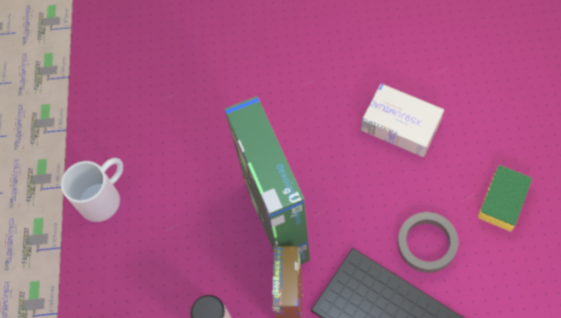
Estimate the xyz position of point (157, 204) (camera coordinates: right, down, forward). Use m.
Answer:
(-0.221, 0.081, 1.412)

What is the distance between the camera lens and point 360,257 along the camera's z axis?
133.2 centimetres

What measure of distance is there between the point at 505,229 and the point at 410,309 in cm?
22.7

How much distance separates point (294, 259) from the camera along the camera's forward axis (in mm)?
1181

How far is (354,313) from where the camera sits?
129.5cm

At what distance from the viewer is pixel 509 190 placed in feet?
4.403

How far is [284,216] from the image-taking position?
43.46 inches

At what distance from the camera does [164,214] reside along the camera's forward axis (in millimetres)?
1403

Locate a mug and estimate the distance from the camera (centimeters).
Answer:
(88, 185), 142.3 centimeters

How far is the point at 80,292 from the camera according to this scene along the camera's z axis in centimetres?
135.5

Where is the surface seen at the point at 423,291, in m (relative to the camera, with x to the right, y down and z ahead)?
(0.243, 0.225, 1.316)

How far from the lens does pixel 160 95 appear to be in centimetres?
150.1

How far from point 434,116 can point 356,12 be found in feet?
0.974

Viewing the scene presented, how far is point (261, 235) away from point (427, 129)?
1.152 ft

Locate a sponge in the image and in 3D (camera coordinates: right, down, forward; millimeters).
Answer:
(504, 198), at (391, 69, 1337)
